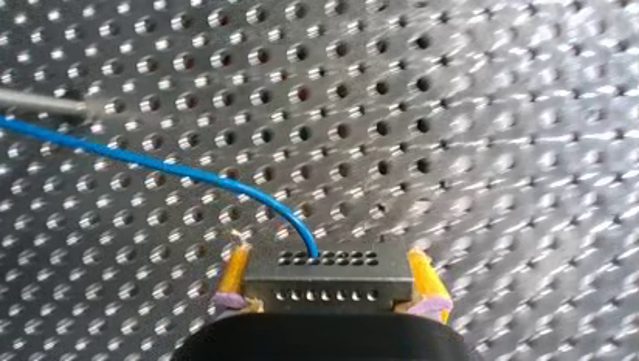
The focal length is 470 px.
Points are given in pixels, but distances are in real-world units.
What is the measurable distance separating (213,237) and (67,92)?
0.11m

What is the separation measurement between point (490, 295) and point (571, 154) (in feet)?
0.25

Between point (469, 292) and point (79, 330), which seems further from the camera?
point (79, 330)

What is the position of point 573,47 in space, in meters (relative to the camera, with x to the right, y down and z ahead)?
(0.117, -0.061, 0.217)

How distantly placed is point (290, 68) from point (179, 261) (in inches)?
4.58

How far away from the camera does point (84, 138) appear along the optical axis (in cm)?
25.1

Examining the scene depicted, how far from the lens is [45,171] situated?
0.841ft

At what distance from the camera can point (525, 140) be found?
22.2 cm

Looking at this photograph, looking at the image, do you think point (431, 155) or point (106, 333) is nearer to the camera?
point (431, 155)

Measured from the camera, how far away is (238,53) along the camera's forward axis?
239mm

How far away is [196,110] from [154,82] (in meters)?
0.03

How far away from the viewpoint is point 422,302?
0.11 m

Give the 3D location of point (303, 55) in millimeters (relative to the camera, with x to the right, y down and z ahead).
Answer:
(-8, -63, 237)

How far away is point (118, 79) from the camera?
0.25 m

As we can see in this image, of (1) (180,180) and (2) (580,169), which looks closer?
(2) (580,169)

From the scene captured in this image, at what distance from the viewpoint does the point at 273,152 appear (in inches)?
9.38

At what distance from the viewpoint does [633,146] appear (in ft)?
0.70

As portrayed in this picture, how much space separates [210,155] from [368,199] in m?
0.09

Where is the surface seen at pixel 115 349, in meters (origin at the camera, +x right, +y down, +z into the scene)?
(-0.112, 0.093, 0.257)

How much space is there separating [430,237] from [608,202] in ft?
0.27

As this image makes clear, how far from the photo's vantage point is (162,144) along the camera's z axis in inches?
9.73
